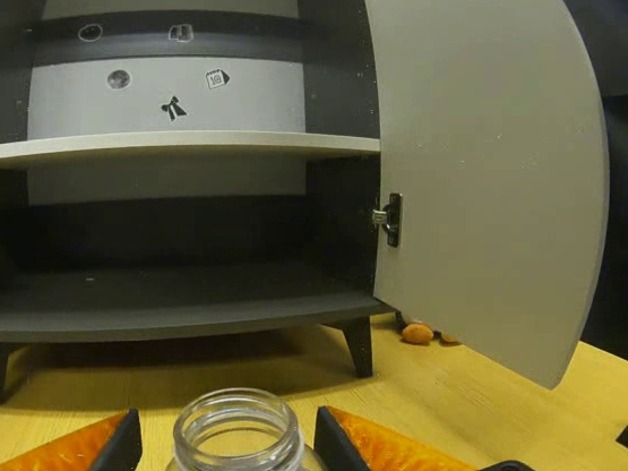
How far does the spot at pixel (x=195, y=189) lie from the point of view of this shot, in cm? 52.7cm from the camera.
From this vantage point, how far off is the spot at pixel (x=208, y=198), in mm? 538mm or so.
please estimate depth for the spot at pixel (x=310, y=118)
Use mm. I'd estimate 582mm.
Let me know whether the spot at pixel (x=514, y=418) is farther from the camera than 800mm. no
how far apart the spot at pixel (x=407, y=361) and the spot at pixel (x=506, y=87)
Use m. That's roughly 0.410m.
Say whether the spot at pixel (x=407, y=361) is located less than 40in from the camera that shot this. yes
